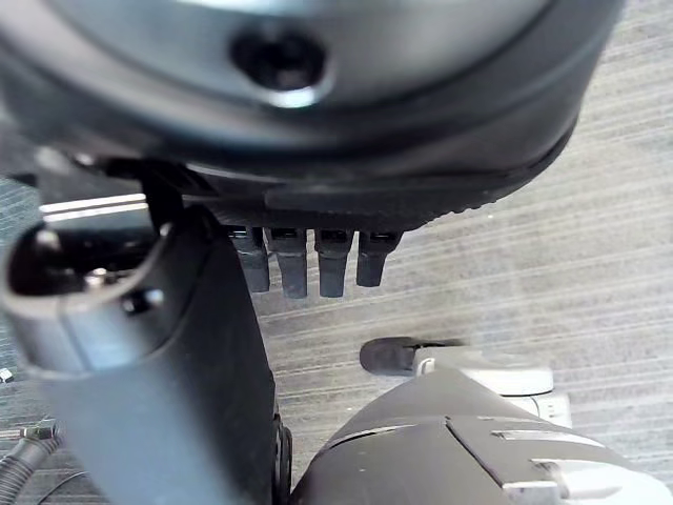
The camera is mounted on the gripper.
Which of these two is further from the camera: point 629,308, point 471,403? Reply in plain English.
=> Point 629,308 is further.
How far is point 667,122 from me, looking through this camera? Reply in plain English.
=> It's roughly 48.9 centimeters from the lens.
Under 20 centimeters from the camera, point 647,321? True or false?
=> False
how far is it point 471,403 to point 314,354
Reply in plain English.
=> Approximately 53.7 centimeters.
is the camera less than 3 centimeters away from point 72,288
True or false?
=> False
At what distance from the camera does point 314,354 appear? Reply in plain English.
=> I'd say 67.1 centimeters.
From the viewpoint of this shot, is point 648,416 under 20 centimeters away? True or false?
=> False
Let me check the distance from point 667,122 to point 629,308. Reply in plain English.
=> The distance is about 29.9 centimeters.
